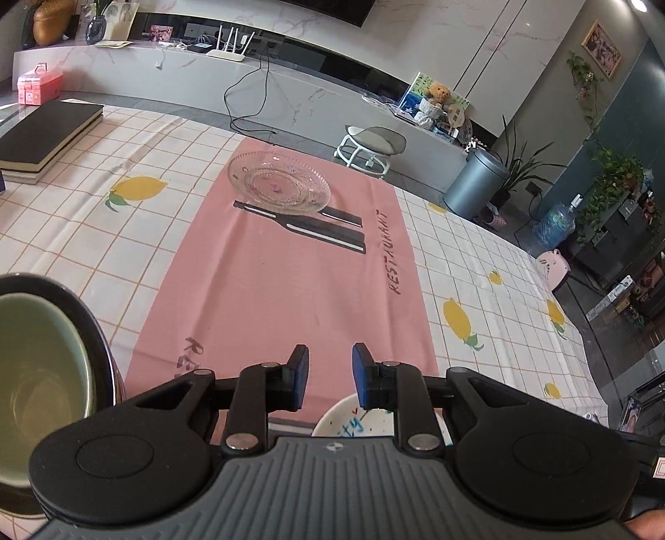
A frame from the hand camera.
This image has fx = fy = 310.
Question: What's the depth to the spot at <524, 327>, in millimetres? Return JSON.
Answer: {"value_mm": 440}

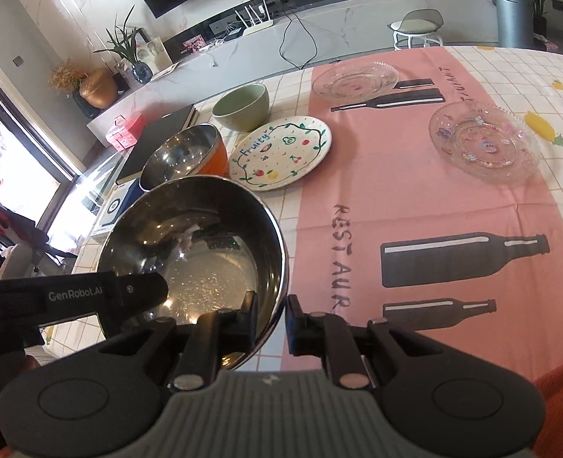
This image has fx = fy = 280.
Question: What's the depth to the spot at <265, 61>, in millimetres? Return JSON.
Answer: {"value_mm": 1456}

